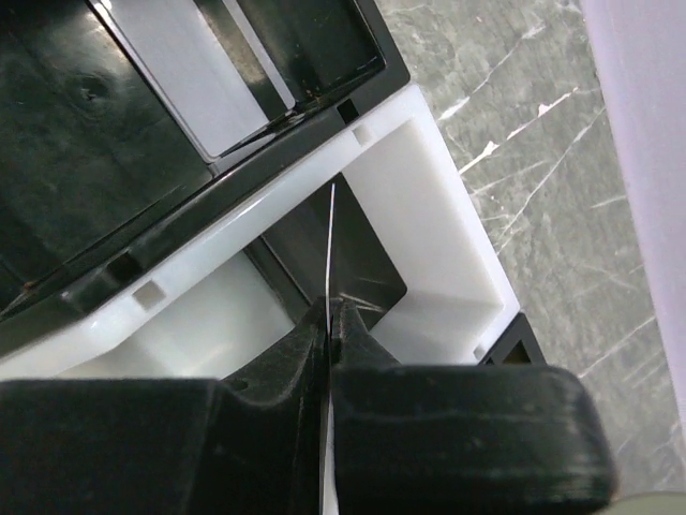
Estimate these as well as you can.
**Question:** Judge whether the surface at [54, 46] lies more than 7 cm away from the camera. Return JSON.
**Answer:** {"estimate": true}

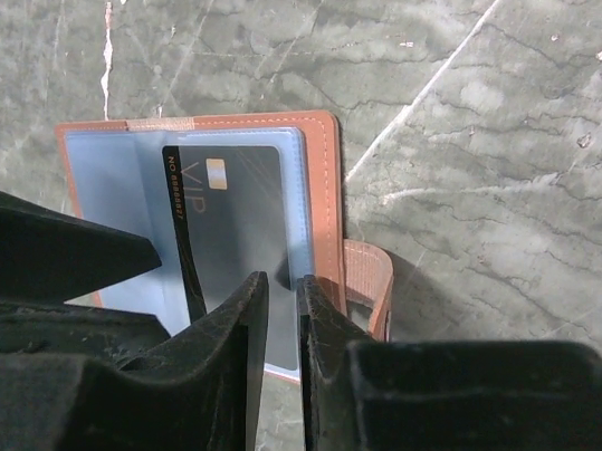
**Question:** Judge whether the surface at [258, 296] lies more than 9 cm away from the camera. Return JSON.
**Answer:** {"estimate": true}

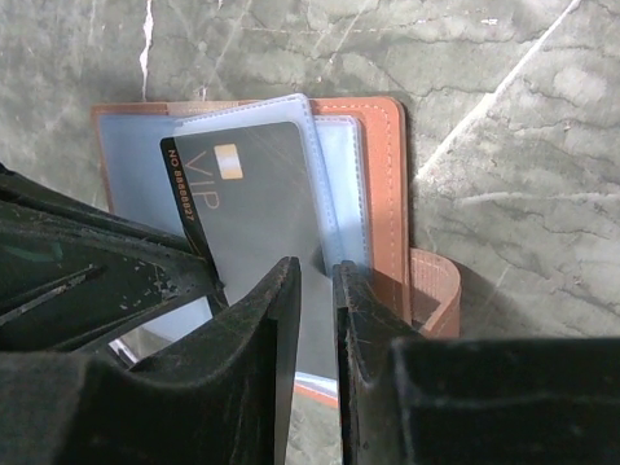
**Question:** Judge whether the surface at [320, 421] lies more than 30 cm away from the camera. Return JSON.
**Answer:** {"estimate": false}

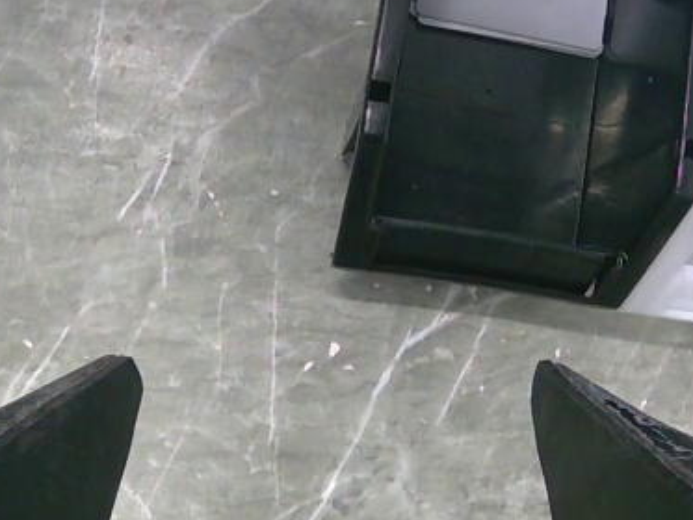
**Question:** Judge whether the surface at [394, 472] lies more than 20 cm away from the camera. Return JSON.
**Answer:** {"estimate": true}

